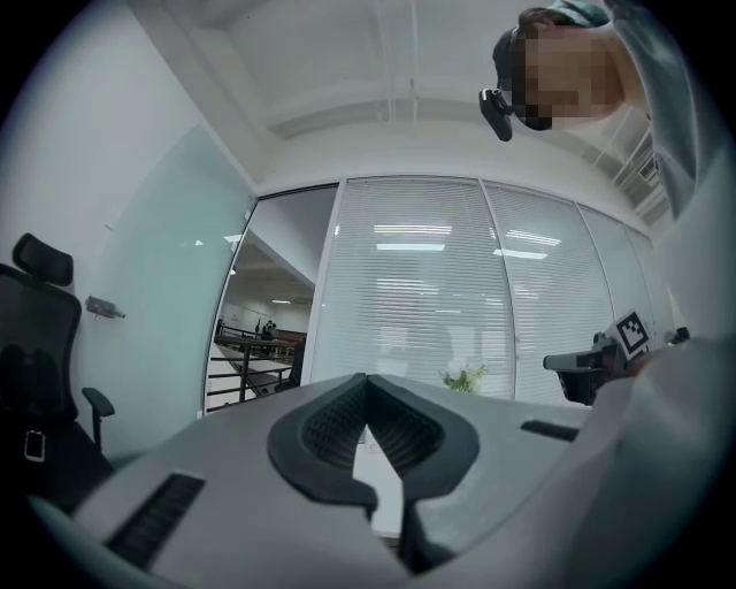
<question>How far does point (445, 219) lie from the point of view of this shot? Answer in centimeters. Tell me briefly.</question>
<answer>The camera sees point (445, 219) at a depth of 104.7 cm.</answer>
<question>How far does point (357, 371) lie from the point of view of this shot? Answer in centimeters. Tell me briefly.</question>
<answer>The camera sees point (357, 371) at a depth of 83.7 cm.</answer>
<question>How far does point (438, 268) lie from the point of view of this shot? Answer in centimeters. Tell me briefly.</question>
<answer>The camera sees point (438, 268) at a depth of 94.9 cm.</answer>
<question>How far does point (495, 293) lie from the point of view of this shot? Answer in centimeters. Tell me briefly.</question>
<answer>The camera sees point (495, 293) at a depth of 85.3 cm.</answer>
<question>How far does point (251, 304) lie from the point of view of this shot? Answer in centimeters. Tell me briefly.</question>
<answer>The camera sees point (251, 304) at a depth of 375.4 cm.</answer>
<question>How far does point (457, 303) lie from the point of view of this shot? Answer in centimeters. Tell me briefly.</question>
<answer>The camera sees point (457, 303) at a depth of 87.4 cm.</answer>
